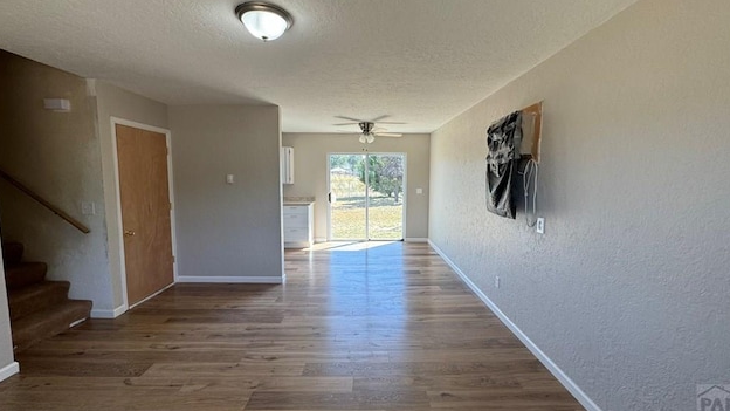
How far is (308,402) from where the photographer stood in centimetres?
206

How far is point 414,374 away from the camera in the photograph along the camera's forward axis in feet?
7.68

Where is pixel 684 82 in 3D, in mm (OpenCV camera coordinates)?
(1399, -538, 1362)

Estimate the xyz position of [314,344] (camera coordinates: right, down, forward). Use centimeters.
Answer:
(-44, 121, 276)

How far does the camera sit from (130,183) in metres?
3.49

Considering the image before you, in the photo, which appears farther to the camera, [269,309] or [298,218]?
[298,218]

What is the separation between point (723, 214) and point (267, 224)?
159 inches

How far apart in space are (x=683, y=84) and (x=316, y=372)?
8.82 ft

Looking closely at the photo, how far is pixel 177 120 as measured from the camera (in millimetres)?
4119

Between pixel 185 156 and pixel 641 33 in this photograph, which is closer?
pixel 641 33

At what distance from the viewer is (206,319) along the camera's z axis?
3.27m

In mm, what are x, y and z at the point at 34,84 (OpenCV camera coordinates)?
(-3154, -1152, 3045)

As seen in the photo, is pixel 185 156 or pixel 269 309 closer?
pixel 269 309

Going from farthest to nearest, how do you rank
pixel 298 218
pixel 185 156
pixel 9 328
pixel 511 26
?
pixel 298 218, pixel 185 156, pixel 9 328, pixel 511 26

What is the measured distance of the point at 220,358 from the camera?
256cm

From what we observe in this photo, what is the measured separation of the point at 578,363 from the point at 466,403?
782 millimetres

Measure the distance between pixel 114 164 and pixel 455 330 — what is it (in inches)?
149

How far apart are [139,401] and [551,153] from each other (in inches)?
130

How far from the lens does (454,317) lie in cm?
326

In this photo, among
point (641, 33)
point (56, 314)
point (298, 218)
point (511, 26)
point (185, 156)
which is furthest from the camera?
point (298, 218)

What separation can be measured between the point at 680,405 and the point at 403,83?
2826 millimetres

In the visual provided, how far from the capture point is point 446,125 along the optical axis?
539 cm

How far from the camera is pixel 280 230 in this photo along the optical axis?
166 inches
